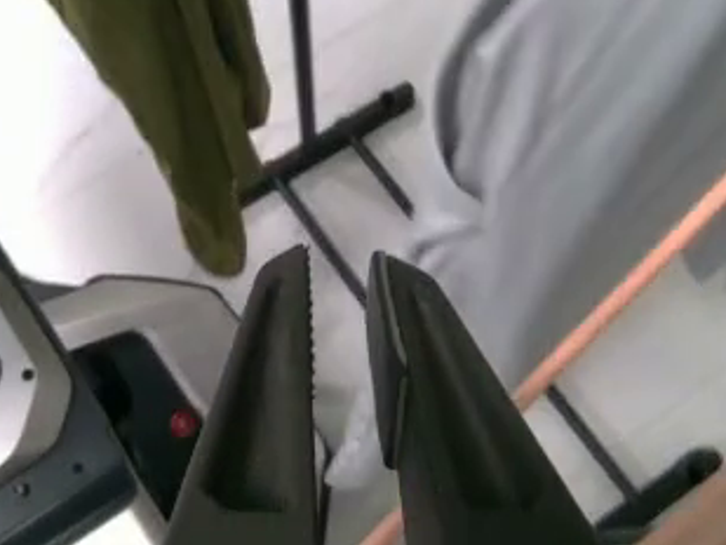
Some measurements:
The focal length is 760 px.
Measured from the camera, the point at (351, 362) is 3.7 ft away.
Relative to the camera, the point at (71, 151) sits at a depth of 4.1 ft.
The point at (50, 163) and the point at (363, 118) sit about 1.7 ft from each other.
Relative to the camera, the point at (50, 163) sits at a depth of 4.1 ft.
